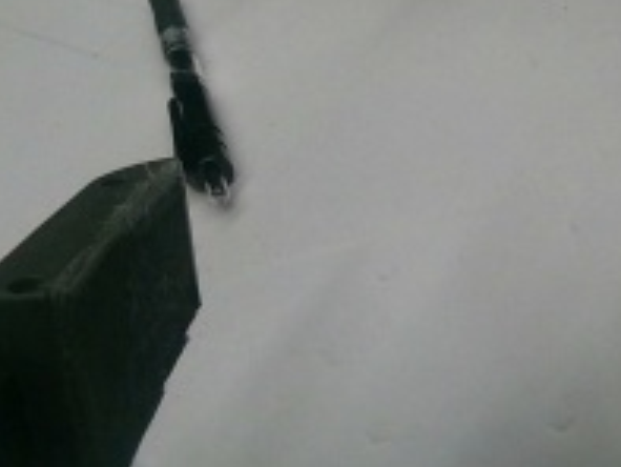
Of the two, the surface at (x=420, y=285) and the black pen at pixel (x=190, y=96), which one is farther back?
=> The black pen at pixel (x=190, y=96).
The surface at (x=468, y=77) — depth? A rough figure will do. Write numbers in words.
=> Nineteen centimetres.
Can you tell how far the surface at (x=1, y=124) is from the camera? A rough figure will do. Write numbers in words.
=> Twenty-eight centimetres.
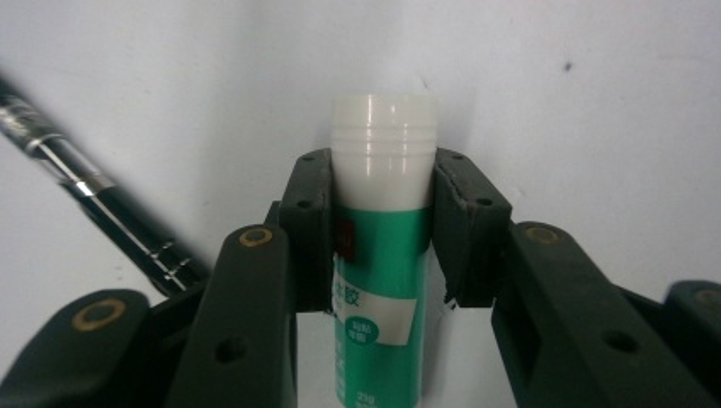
The surface at (x=119, y=43) — depth? A rough figure will do. Write numbers in words.
=> Twelve centimetres.
Can you tell how far the surface at (x=34, y=65) is from the camera? A rough figure will do. Write numbers in words.
=> Twelve centimetres.
